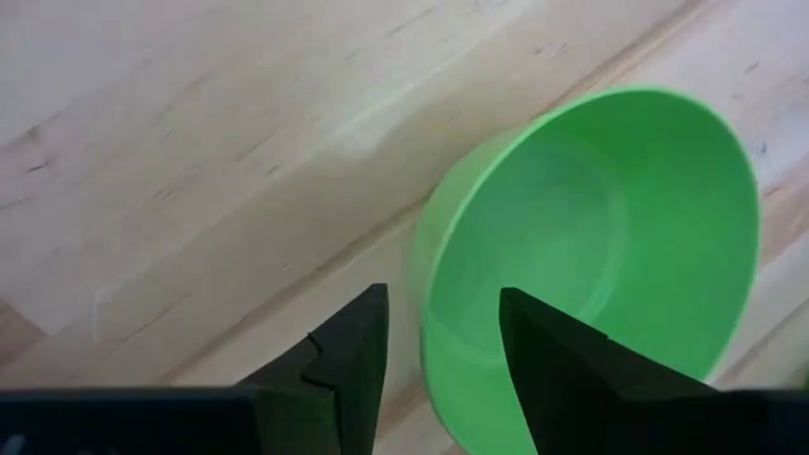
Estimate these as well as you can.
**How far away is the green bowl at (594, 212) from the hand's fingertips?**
Around 84 millimeters.

